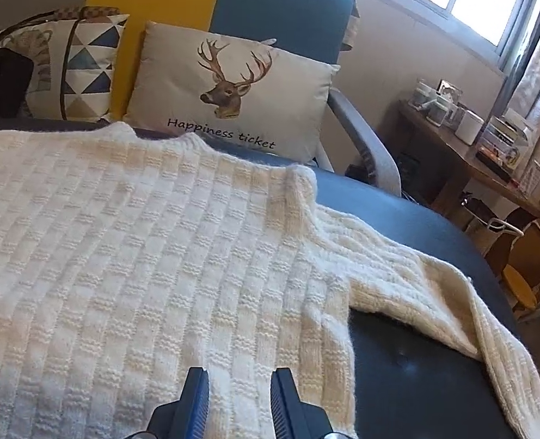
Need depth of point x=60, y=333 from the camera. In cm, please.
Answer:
17.3 centimetres.
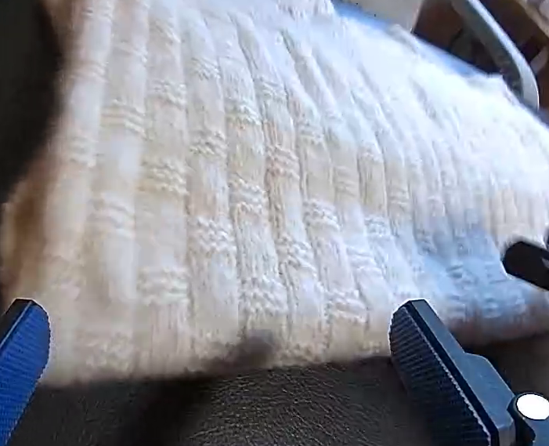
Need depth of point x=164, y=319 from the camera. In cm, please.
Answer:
13.7 centimetres.
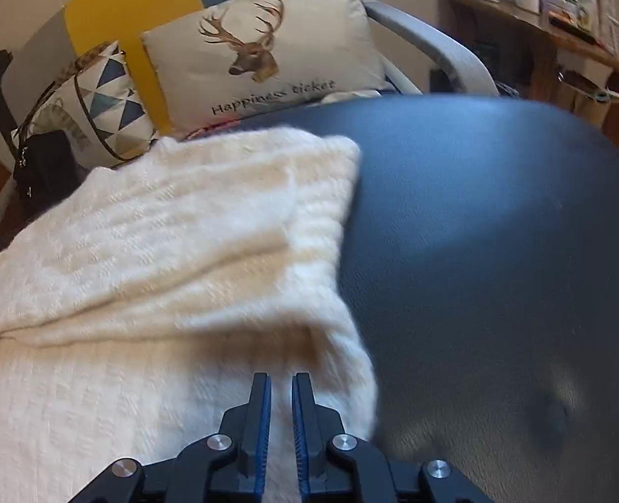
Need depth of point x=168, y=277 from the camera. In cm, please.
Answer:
15.9 centimetres.
